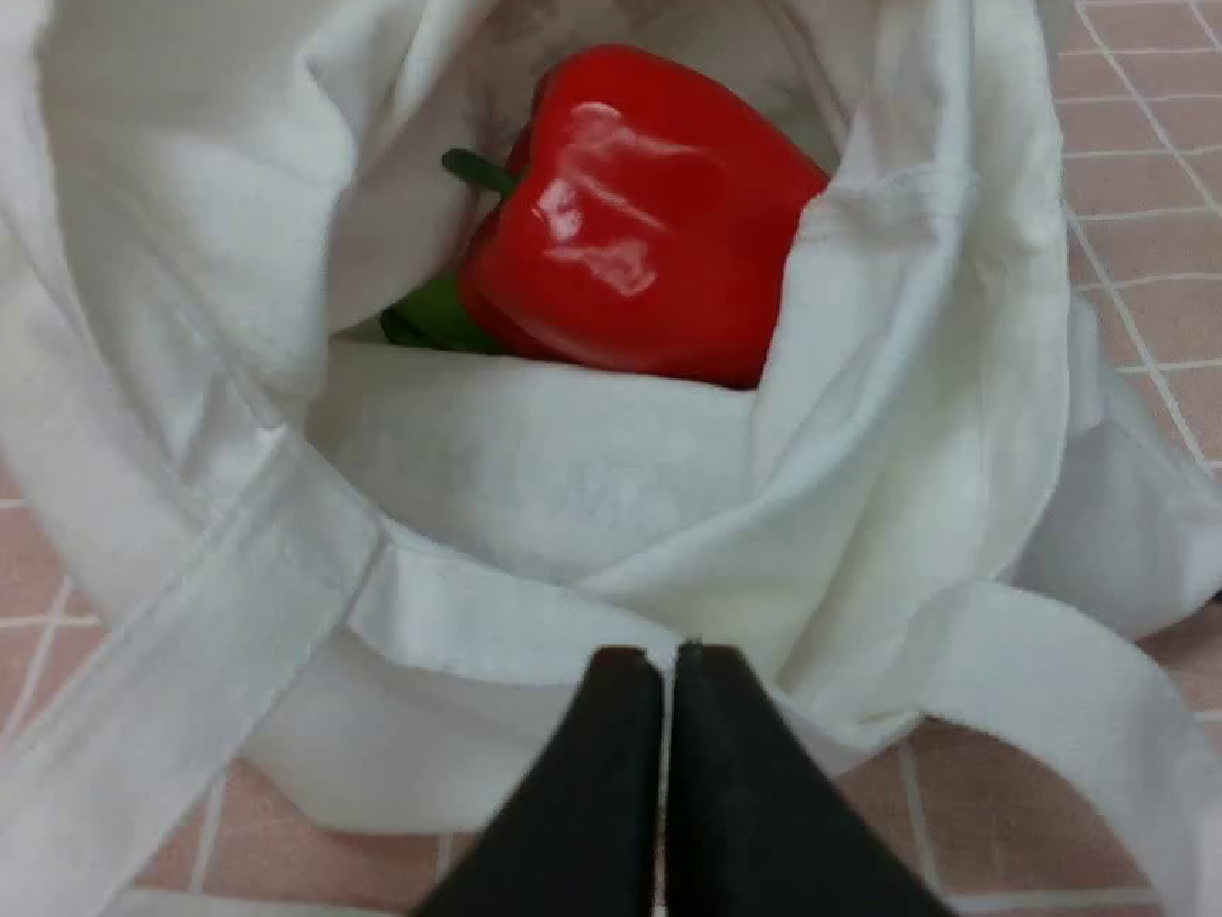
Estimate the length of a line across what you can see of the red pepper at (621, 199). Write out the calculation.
Physical size ≈ 6.6 cm
Endpoints: (567, 361), (669, 59)
Size in the image = √((669 - 567)² + (361 - 59)²) = 319 px
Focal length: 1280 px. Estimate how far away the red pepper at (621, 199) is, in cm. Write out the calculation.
Depth = focal length × physical size / size in the image = 1280 × 6.6 / 319 = 26.5 cm
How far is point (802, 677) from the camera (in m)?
0.225
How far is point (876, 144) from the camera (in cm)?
25.1
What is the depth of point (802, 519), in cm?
21.3
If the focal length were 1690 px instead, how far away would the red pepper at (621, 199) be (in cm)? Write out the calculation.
Depth = focal length × physical size / size in the image = 1690 × 6.6 / 319 = 35.0 cm
